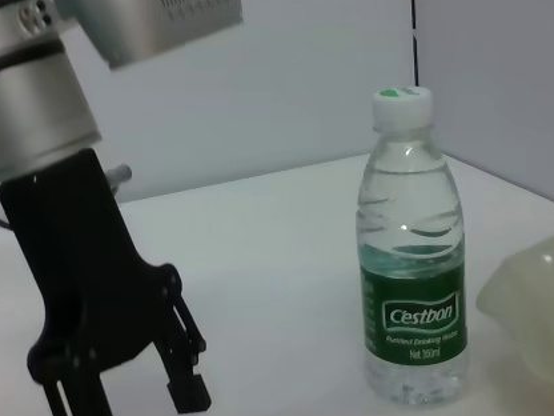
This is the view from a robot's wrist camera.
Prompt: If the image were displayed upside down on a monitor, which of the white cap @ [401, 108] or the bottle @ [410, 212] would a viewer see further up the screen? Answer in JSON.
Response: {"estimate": "the bottle"}

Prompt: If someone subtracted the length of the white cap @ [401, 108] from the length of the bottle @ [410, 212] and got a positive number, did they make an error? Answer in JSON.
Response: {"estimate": "no"}

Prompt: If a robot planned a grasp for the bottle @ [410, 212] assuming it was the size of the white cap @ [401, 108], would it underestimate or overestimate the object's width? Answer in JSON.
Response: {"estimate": "underestimate"}

